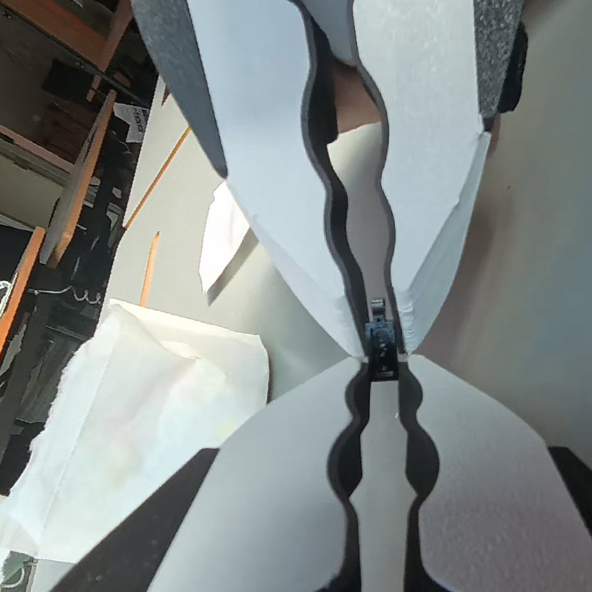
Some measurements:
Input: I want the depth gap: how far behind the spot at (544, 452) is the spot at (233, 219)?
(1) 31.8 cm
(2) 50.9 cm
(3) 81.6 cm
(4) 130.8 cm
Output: 1
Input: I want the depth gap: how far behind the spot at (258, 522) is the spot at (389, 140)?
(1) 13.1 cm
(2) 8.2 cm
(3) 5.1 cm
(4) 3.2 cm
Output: 3
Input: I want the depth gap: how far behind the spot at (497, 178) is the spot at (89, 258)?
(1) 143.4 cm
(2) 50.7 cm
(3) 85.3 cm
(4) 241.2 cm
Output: 4
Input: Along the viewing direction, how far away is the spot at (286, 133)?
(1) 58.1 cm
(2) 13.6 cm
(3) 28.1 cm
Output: 2
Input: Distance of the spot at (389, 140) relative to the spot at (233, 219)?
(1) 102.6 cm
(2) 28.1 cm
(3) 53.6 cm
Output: 2
